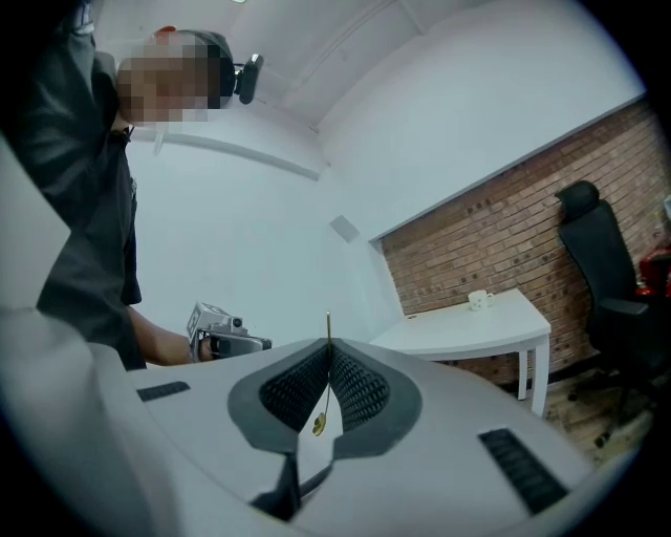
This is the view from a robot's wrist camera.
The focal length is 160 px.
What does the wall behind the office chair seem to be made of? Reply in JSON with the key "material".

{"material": "brick"}

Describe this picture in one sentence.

A gripper with dark, textured jaws holds a thin gold-coloured item in a white-walled room, with a person in dark clothing on the left and a desk and office chair on the right.

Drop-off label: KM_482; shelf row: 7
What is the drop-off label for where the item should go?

The drop-off label is KM_482.

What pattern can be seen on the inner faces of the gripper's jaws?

They have a dark grid-like pattern of small openings.

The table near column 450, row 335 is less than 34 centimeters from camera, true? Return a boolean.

false

